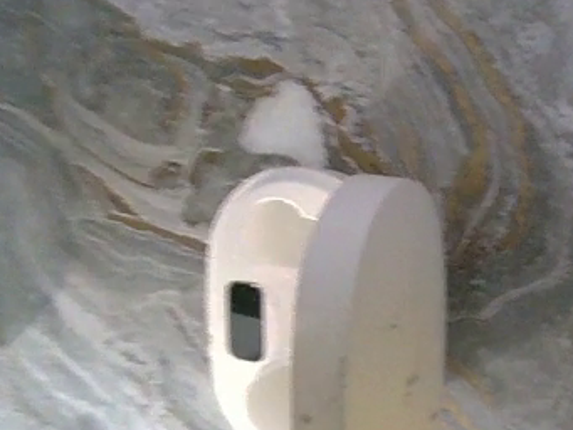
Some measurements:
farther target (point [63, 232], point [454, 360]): point [63, 232]
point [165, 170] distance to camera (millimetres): 160
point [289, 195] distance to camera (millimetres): 121
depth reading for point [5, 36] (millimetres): 181
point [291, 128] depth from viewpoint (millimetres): 141
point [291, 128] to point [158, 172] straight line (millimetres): 37
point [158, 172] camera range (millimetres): 160
